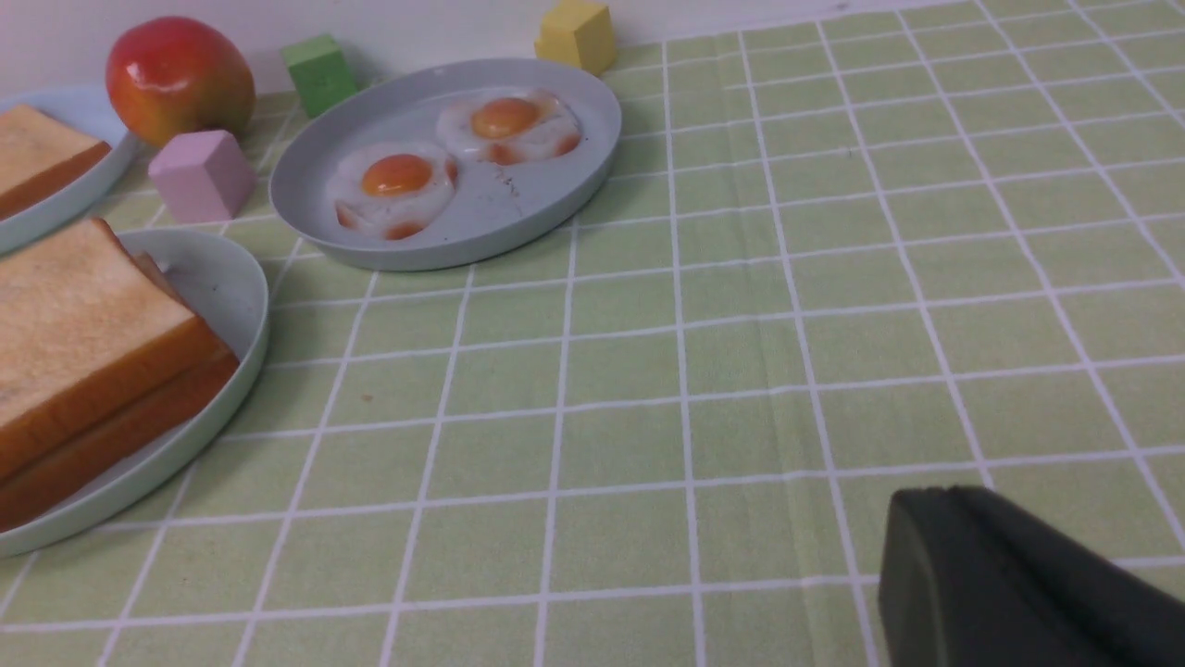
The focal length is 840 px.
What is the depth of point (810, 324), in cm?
33.2
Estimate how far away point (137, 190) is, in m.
0.496
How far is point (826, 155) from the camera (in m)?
0.412
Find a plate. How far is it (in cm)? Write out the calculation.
Pixel: (512, 202)
Endpoints: (281, 217), (620, 113)
Span in pixels = sqrt((620 - 281)^2 + (217 - 113)^2) = 355 px
Real span: about 18.1 cm
Distance from the camera = focal length * real span / span in pixels = 840 * 18.1 / 355 = 42.8 cm
